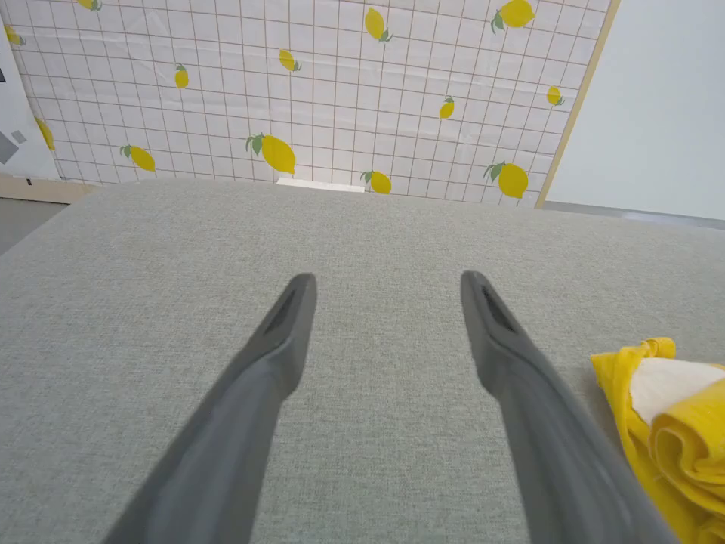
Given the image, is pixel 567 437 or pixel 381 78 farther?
pixel 381 78

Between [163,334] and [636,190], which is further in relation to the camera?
[636,190]

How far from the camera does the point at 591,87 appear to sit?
92.8 cm

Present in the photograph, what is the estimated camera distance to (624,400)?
0.19 metres

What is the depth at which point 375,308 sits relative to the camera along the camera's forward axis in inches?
10.48

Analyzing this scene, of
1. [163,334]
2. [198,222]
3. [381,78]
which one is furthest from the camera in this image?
[381,78]

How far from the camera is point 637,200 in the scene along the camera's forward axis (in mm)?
1121

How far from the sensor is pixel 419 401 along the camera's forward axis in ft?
0.69

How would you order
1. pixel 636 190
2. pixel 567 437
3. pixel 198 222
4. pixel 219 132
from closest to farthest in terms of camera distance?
pixel 567 437 < pixel 198 222 < pixel 219 132 < pixel 636 190

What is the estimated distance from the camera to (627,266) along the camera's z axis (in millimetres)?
330

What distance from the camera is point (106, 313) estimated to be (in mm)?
253

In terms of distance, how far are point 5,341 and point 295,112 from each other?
728 millimetres

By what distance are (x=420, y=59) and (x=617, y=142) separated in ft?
2.19

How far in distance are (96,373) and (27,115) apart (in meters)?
0.98

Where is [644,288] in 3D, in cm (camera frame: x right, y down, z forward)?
(24.1, 1.4, 30.4)

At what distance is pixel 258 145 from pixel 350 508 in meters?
0.85

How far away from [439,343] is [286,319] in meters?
0.17

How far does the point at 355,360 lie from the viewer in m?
0.23

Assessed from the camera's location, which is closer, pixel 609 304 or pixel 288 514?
pixel 288 514

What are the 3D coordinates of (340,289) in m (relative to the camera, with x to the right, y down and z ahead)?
(-0.017, 0.013, 0.281)

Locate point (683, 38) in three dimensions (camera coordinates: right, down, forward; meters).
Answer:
(0.809, -0.588, 0.849)

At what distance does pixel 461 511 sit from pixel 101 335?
23.4cm

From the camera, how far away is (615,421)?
19.5 cm
